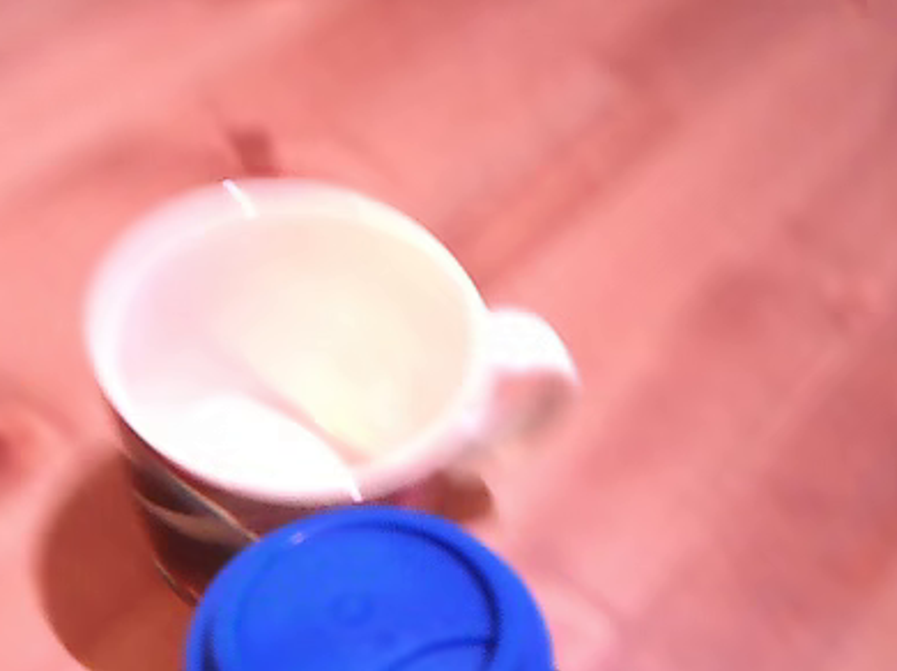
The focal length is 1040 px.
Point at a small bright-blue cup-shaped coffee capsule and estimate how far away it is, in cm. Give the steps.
Position in the image: (371, 662)
Opposite edges: (187, 668), (553, 668)
Size in pixels = 553 - 187 = 366 px
Actual size ≈ 3.4 cm
Distance = focal length · actual size / size in pixels = 1040 · 3.4 / 366 = 9.7 cm
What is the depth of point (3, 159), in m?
0.348
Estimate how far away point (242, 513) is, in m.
0.200
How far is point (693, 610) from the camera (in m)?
0.276
